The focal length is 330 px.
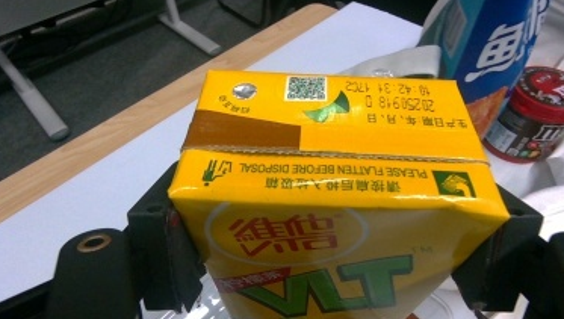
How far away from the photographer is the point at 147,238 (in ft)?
0.225

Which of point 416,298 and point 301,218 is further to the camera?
point 416,298

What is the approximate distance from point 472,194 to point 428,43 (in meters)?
0.205

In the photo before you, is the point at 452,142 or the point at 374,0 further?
the point at 374,0

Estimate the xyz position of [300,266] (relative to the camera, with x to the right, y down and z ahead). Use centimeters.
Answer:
(0.5, 2.8, 8.4)

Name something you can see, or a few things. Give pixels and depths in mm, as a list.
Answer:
- yellow carton (330,210): 65 mm

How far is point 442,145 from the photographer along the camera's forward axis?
7.2 centimetres

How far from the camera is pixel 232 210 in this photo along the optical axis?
68 millimetres

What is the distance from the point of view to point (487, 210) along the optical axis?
0.209ft

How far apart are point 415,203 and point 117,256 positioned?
0.058m

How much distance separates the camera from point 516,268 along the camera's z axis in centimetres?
6.9

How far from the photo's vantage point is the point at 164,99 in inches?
17.74

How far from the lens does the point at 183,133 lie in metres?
0.381

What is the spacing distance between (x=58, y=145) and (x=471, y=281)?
147.5cm

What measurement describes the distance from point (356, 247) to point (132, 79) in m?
1.601

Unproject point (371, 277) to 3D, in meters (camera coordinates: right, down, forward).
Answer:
(0.024, 0.031, 0.086)

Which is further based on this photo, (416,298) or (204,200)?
(416,298)

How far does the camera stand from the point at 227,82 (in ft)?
0.283
